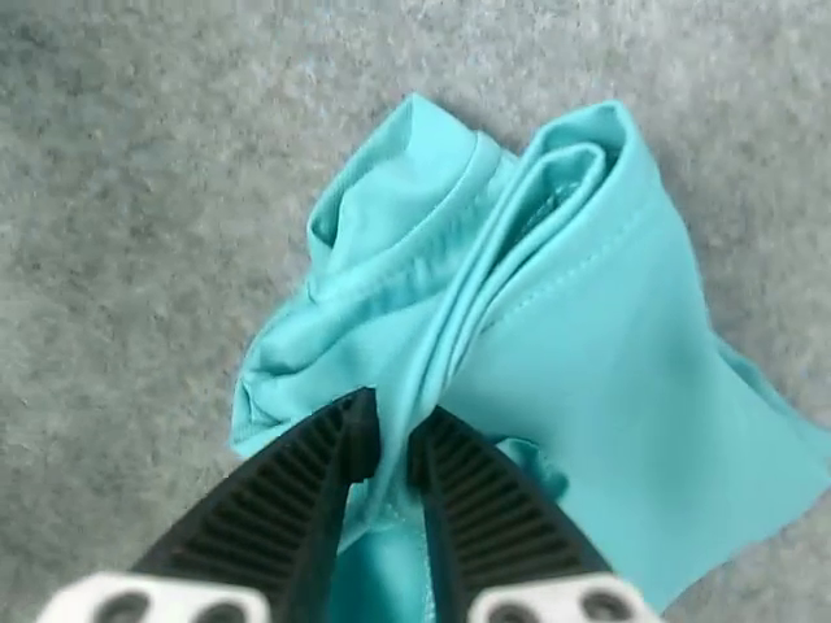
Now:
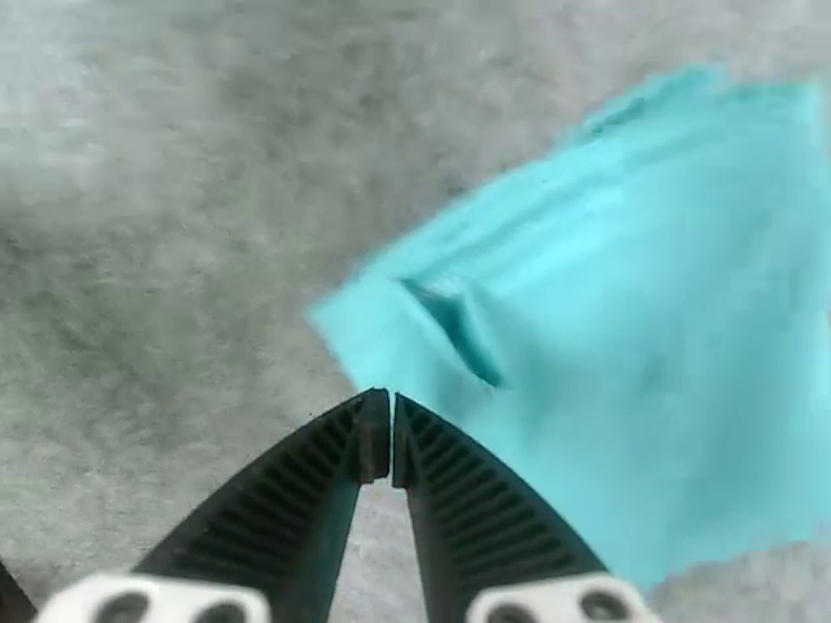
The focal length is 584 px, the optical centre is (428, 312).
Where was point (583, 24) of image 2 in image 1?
[311, 101]
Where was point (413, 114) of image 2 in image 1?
[192, 231]
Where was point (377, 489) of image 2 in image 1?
hidden
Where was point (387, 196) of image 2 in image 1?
[199, 311]
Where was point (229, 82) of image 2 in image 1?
[19, 259]
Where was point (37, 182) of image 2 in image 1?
out of view
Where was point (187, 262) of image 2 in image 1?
[41, 432]
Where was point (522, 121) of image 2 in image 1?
[294, 203]
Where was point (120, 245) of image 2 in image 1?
out of view
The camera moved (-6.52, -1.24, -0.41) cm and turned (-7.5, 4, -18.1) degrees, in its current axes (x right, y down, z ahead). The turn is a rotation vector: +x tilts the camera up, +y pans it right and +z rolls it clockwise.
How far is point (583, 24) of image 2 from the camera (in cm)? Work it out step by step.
Match in image 1: (311, 101)
Lens distortion: small
With the camera's turn undone = (311, 101) rotated by (7.5, -4, 18.1) degrees = (350, -28)
Disparity in x = 350 - 583 = -233 px
Pixels from centre = 350 - 428 = -78 px
Depth = (focal length · move right - pixels from centre · move ahead) / disparity = (584 · (-6.52) - (-78) · (-0.41)) / (-233) = (-3807.68 - 31.98) / (-233) = -3839.66 / (-233) = 16.5 cm
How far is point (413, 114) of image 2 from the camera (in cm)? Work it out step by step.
Match in image 1: (192, 231)
Lens distortion: small
With the camera's turn undone = (192, 231) rotated by (7.5, -4, 18.1) degrees = (186, 67)
Disparity in x = 186 - 413 = -227 px
Pixels from centre = 186 - 428 = -242 px
Depth = (focal length · move right - pixels from centre · move ahead) / disparity = (584 · (-6.52) - (-242) · (-0.41)) / (-227) = (-3807.68 - 99.22) / (-227) = -3906.9 / (-227) = 17.2 cm
